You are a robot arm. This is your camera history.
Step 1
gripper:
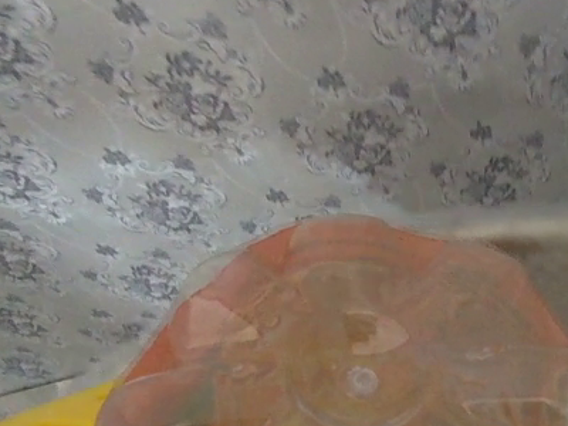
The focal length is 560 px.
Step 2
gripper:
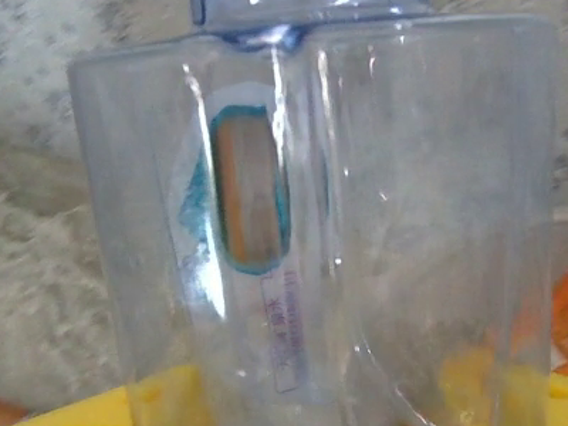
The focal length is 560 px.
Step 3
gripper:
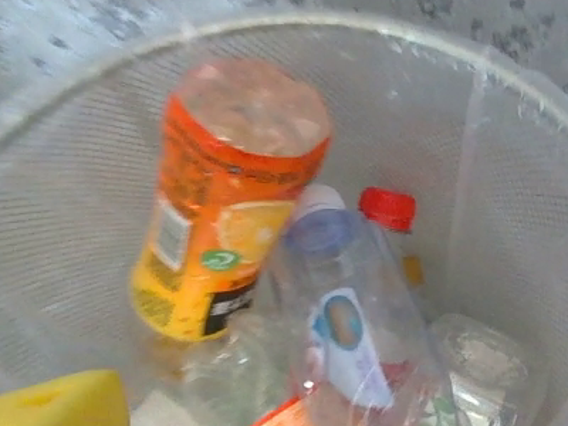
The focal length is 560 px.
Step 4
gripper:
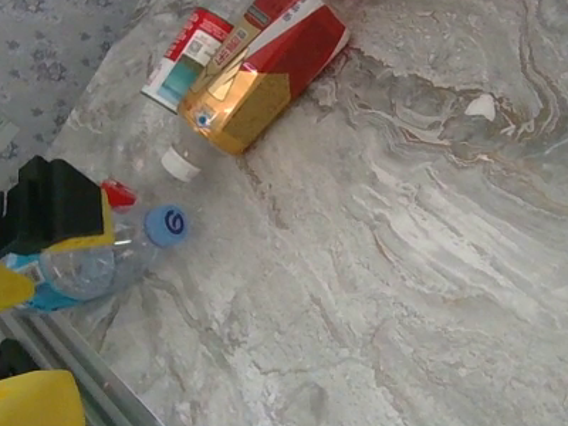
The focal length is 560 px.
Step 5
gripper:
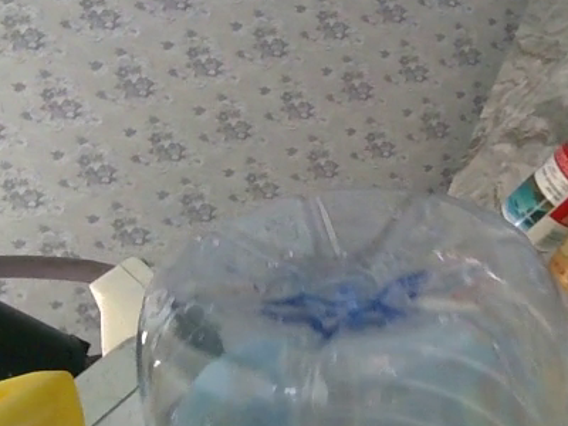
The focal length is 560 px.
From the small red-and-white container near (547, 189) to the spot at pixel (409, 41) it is 36.4cm.
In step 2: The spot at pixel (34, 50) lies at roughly 59.1cm from the camera.
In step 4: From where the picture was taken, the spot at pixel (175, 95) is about 47.1cm away.
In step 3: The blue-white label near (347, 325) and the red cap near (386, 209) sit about 6.8cm from each other.
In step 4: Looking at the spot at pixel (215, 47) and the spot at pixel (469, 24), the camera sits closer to the spot at pixel (469, 24).
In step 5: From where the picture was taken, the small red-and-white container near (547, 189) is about 45.2cm away.
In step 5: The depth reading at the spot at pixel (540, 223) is 45.9cm.
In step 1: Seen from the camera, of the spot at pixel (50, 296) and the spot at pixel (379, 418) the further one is the spot at pixel (50, 296).
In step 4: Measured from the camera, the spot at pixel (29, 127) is 73.8cm away.
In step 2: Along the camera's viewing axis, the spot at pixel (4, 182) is 71.4cm out.
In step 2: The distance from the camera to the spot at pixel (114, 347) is 56.6cm.
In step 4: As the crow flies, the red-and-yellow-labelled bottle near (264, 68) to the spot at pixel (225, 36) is 8.0cm.
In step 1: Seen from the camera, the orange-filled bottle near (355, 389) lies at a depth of 6.3cm.
